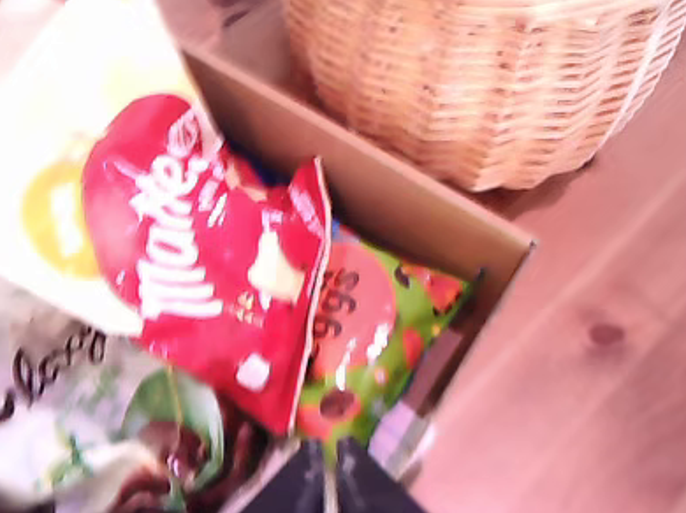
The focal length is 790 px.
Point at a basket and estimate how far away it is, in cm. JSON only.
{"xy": [488, 9], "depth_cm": 29.7}
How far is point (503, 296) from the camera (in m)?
0.311
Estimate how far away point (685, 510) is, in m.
0.331
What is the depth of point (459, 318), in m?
0.358
